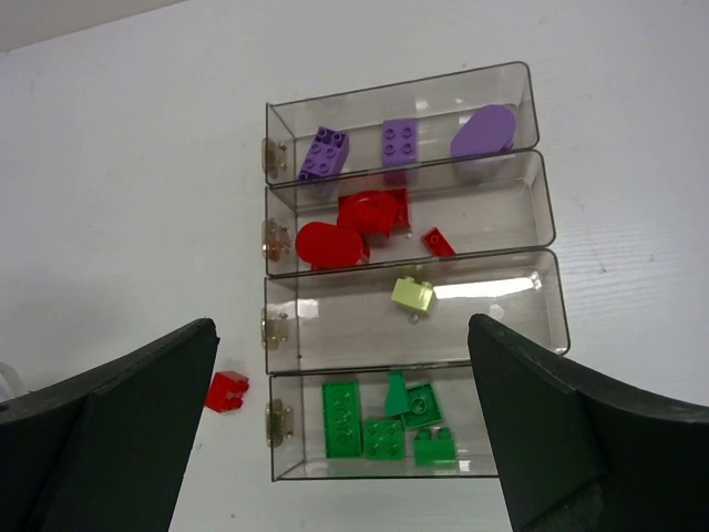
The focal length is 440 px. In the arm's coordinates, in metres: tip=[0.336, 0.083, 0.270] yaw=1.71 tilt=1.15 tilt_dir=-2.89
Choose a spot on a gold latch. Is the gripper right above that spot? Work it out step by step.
Gold latch: pixel (279, 415)
Where the gripper would land: (419, 362)
Error right in the image ≈ -0.109 m
Error up in the image ≈ -0.042 m
Image right, in the arm's axes = (cos(yaw), sin(yaw)) = (cos(1.71), sin(1.71)) = (-0.139, 0.990)
Image up, in the arm's axes = (-sin(yaw), cos(yaw)) = (-0.990, -0.139)
Move = error right × image right + error up × image up = -0.109 × (-0.139, 0.990) + (-0.042) × (-0.990, -0.139) = (0.057, -0.102) m
Target = tip + move = (0.336, 0.083) + (0.057, -0.102) = (0.393, -0.019) m
Length of the move = √(0.057² + (-0.102)²) = 0.117 m
Lined up (within 0.02 m)? 0.117 ≥ 0.02, so no
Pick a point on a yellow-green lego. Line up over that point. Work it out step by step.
Yellow-green lego: pixel (414, 296)
Where the gripper would land: (419, 362)
Error right in the image ≈ 0.002 m
Error up in the image ≈ 0.050 m
Image right, in the arm's axes = (cos(yaw), sin(yaw)) = (cos(1.71), sin(1.71)) = (-0.139, 0.990)
Image up, in the arm's axes = (-sin(yaw), cos(yaw)) = (-0.990, -0.139)
Move = error right × image right + error up × image up = 0.002 × (-0.139, 0.990) + 0.050 × (-0.990, -0.139) = (-0.050, -0.005) m
Target = tip + move = (0.336, 0.083) + (-0.050, -0.005) = (0.286, 0.078) m
Length of the move = √((-0.050)² + (-0.005)²) = 0.050 m
Lined up already (within 0.02 m)? 0.050 ≥ 0.02, so no
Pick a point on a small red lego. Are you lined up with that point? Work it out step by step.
Small red lego: pixel (229, 385)
Where the gripper would land: (419, 362)
Error right in the image ≈ -0.164 m
Error up in the image ≈ -0.019 m
Image right, in the arm's axes = (cos(yaw), sin(yaw)) = (cos(1.71), sin(1.71)) = (-0.139, 0.990)
Image up, in the arm's axes = (-sin(yaw), cos(yaw)) = (-0.990, -0.139)
Move = error right × image right + error up × image up = -0.164 × (-0.139, 0.990) + (-0.019) × (-0.990, -0.139) = (0.042, -0.160) m
Target = tip + move = (0.336, 0.083) + (0.042, -0.160) = (0.378, -0.077) m
Length of the move = √(0.042² + (-0.160)²) = 0.165 m
Lined up (within 0.02 m)? 0.165 ≥ 0.02, so no
